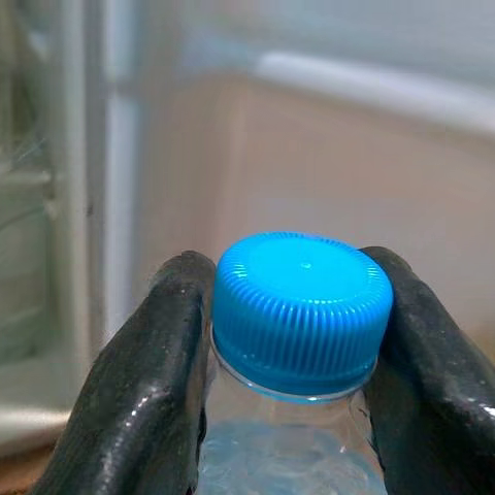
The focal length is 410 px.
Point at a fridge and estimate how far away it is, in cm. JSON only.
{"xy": [95, 155], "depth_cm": 24.4}
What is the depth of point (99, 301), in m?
0.298
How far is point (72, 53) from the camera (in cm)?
23.3
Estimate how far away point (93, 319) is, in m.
0.321
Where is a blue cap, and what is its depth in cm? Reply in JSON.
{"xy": [303, 301], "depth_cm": 6.3}
